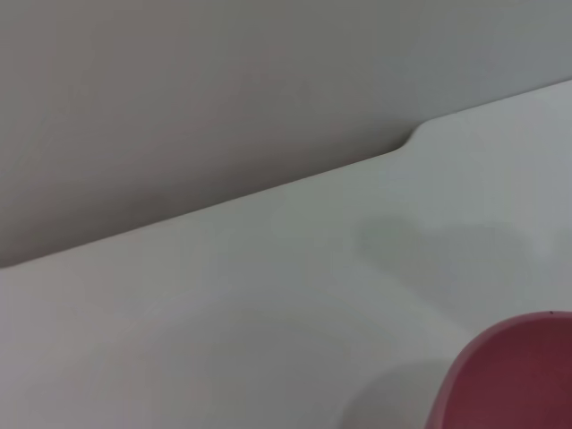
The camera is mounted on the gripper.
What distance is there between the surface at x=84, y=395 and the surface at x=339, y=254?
roughly 0.180 m
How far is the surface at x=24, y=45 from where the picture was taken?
The depth is 0.281 m.
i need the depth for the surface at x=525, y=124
Estimated at 0.513 m.
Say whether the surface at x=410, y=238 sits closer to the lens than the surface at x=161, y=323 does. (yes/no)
no
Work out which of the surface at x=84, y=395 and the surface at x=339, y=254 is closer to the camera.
The surface at x=84, y=395.
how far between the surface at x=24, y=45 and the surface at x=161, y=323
Around 0.168 m, point to point.
